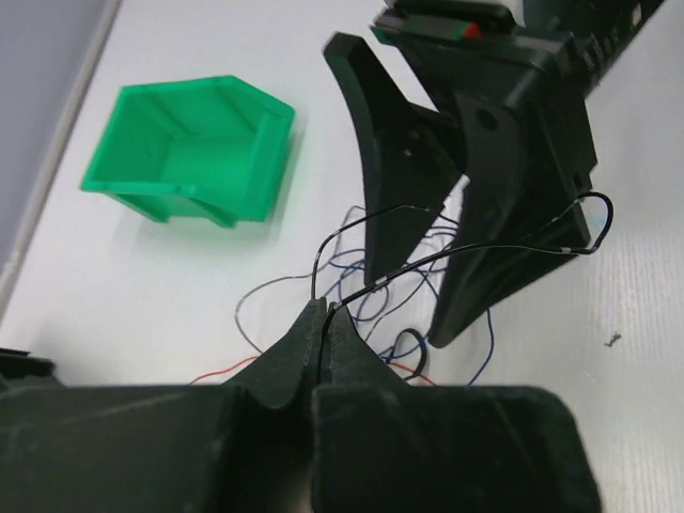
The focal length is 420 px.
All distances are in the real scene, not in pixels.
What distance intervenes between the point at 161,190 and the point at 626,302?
370 mm

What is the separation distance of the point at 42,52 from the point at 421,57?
25.61 inches

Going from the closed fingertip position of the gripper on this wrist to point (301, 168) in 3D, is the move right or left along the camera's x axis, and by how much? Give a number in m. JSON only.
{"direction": "left", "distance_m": 0.037}

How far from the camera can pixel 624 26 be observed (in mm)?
146

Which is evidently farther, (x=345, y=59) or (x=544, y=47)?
(x=345, y=59)

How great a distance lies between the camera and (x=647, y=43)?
0.34 metres

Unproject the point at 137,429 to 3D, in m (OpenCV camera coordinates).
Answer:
(-0.016, 0.013, 0.032)

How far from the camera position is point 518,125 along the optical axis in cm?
11.3

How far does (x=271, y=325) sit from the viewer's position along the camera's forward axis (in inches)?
14.55

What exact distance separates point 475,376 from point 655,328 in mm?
121

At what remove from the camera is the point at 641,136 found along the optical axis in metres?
0.32

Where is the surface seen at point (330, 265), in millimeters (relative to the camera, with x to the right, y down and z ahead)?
(-13, 3, 370)

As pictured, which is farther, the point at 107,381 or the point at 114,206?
the point at 114,206

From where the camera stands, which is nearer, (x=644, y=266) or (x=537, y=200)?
(x=537, y=200)

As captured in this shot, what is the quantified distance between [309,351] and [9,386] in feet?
1.26

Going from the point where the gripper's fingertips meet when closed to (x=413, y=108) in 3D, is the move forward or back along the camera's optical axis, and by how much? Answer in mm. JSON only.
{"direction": "forward", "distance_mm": 37}

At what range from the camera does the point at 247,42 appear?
0.51 m

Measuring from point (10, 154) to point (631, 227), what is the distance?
693 mm

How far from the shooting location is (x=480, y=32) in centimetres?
12.0

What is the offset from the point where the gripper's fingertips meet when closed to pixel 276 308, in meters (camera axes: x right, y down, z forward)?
(-0.056, 0.025, 0.225)

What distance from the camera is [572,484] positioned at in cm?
2.9

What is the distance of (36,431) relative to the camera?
3.2 cm

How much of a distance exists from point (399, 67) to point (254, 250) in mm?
230

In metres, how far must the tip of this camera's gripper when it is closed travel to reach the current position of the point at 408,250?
0.10

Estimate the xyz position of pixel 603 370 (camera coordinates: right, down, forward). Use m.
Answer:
(0.172, 0.072, 0.275)

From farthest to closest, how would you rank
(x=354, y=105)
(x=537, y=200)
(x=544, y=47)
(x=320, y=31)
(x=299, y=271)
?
(x=320, y=31)
(x=299, y=271)
(x=354, y=105)
(x=537, y=200)
(x=544, y=47)

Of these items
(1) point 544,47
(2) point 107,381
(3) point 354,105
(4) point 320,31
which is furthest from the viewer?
(4) point 320,31
